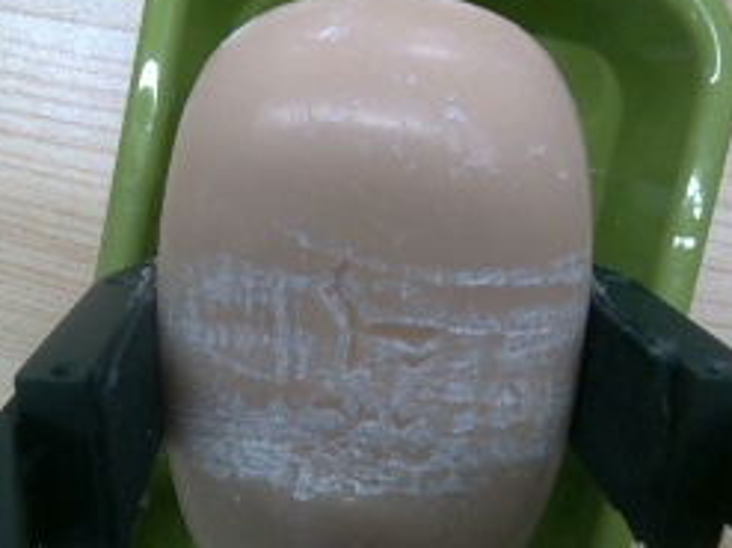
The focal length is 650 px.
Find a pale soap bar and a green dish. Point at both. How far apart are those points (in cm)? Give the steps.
Pale soap bar: at (374, 300), depth ≈ 6.8 cm
Green dish: at (674, 66), depth ≈ 10.6 cm
Difference in the image plane ≈ 6.5 cm
Depth difference = 10.6 - 6.8 = 3.8 cm
Distance = sqrt(difference in the image plane^2 + depth difference^2) = sqrt(6.5^2 + 3.8^2) = 7.5 cm
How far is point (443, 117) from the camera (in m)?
0.067
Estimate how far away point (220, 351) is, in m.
0.074
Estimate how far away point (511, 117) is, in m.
0.069
